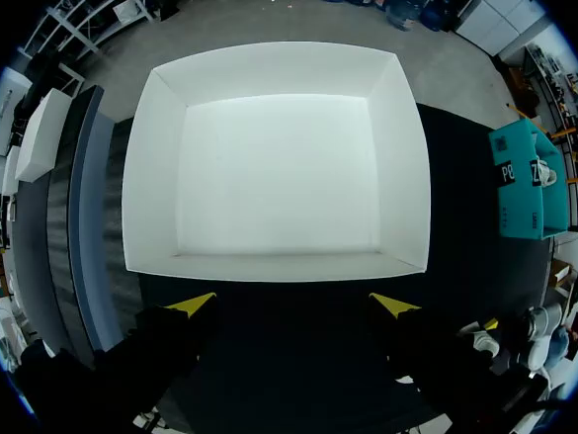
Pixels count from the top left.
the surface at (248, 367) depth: 0.343 meters
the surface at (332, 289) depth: 0.346 meters
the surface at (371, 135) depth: 0.347 meters
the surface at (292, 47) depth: 0.224 meters
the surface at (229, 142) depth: 0.351 meters
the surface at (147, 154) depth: 0.254 meters
